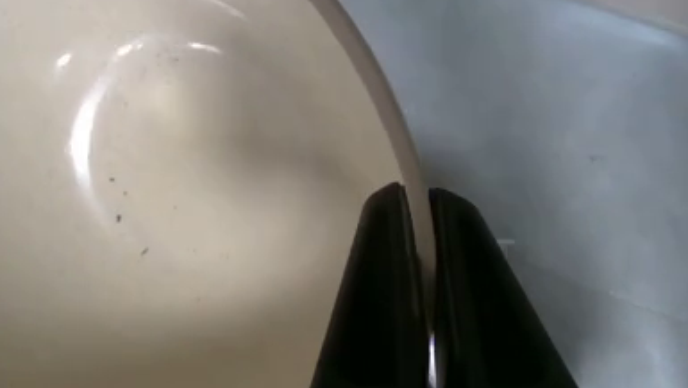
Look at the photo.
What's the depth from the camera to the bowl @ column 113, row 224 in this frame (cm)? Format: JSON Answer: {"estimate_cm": 19.2}
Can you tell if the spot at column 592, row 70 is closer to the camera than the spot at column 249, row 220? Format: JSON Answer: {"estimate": false}
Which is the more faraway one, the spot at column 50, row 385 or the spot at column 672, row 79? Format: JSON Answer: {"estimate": "spot at column 672, row 79"}
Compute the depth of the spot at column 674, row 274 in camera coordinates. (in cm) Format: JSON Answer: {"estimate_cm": 60.7}
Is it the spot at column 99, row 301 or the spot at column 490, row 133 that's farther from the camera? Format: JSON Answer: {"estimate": "spot at column 490, row 133"}
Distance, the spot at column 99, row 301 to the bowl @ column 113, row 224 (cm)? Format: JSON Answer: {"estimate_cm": 2.5}
